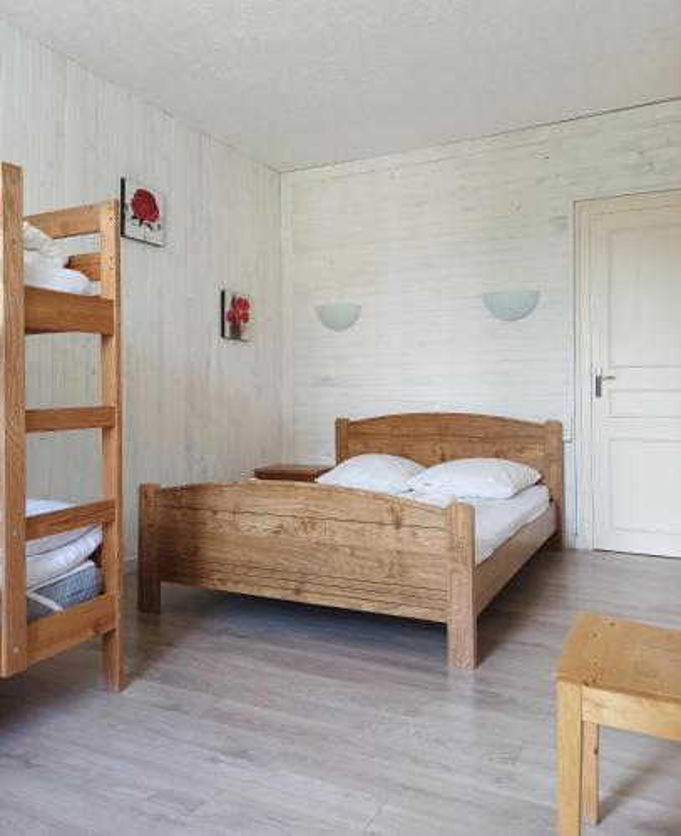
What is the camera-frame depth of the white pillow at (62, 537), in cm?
208.2
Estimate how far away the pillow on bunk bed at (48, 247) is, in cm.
204.9
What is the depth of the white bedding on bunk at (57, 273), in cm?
200.4
